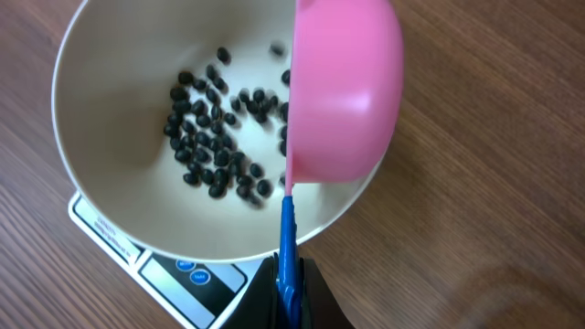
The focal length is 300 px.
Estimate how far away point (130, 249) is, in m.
0.22
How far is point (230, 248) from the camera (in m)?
0.15
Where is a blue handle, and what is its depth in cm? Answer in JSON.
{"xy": [289, 278], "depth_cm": 7.4}
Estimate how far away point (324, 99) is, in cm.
9.2
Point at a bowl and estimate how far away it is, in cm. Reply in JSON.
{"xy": [134, 40], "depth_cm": 17.4}
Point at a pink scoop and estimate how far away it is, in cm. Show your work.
Location: (345, 67)
Edge pixels: (290, 95), (399, 99)
Size in pixels = √((399 − 290)² + (99 − 95)²) = 109 px
Real size ≈ 3.4 cm
Distance = focal length × real size / size in pixels = 300 × 3.4 / 109 = 9.4 cm
